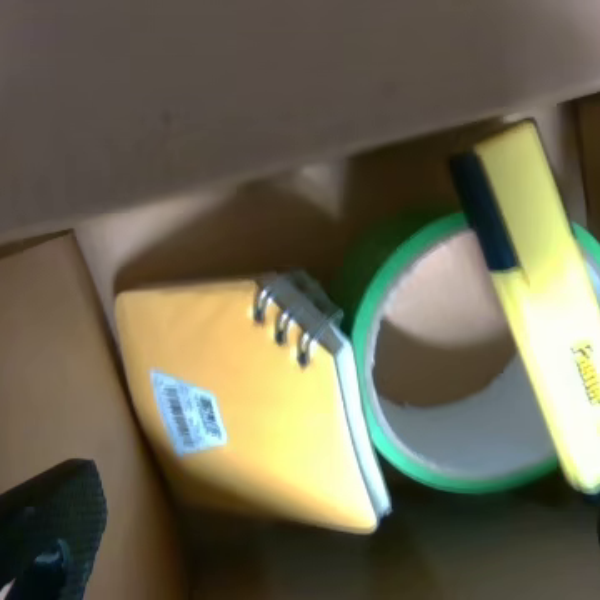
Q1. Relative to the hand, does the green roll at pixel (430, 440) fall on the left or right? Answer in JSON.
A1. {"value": "right"}

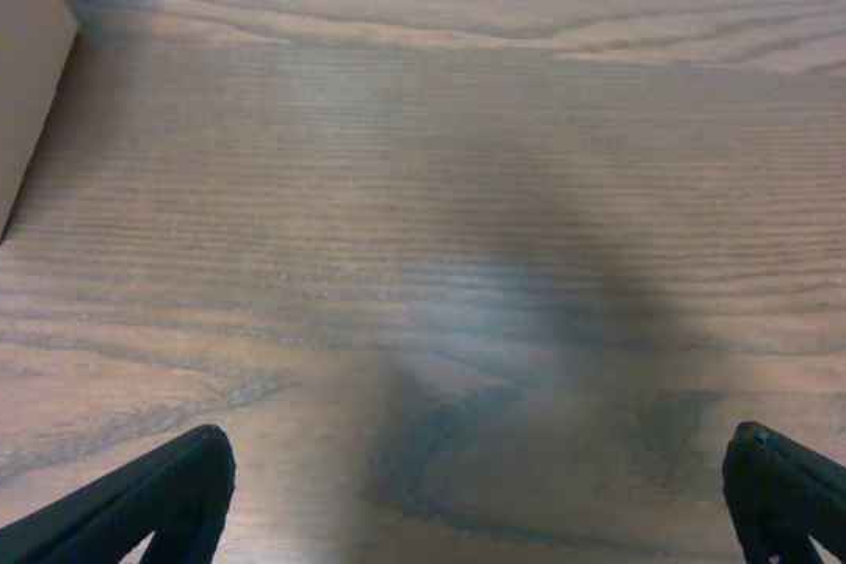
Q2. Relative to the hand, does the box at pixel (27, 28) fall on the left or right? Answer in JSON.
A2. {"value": "left"}

